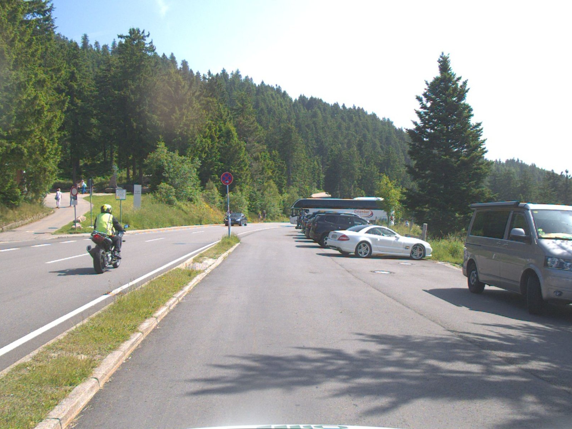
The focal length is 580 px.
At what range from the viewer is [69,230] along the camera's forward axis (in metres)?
37.6

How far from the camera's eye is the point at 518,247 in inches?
445

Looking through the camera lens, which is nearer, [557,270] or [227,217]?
[557,270]

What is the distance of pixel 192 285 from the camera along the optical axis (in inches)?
467

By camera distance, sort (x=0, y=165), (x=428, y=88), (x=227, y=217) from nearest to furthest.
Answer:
(x=0, y=165)
(x=428, y=88)
(x=227, y=217)

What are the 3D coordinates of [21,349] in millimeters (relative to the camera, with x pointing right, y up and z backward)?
(-2877, -1404, -6220)

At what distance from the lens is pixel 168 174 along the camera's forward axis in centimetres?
6790

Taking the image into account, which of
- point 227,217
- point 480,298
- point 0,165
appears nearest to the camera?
point 480,298

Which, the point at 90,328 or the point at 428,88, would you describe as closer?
the point at 90,328

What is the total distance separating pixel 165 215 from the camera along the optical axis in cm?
5854

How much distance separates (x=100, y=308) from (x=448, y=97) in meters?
32.2

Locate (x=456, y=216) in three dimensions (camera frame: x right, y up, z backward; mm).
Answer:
(10433, -129, -35642)

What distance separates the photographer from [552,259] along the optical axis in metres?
10.0

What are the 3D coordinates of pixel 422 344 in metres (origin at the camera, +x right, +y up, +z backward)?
(1.66, -1.52, -7.11)

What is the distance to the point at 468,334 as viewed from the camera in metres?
7.75

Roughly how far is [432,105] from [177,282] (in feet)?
94.2

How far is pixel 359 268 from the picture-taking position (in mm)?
18156

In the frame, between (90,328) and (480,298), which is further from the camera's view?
(480,298)

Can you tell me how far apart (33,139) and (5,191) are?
6.38 m

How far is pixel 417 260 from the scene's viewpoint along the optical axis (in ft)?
76.3

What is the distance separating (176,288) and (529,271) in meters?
6.62

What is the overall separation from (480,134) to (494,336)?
3177 centimetres

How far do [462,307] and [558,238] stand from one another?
2.07 metres
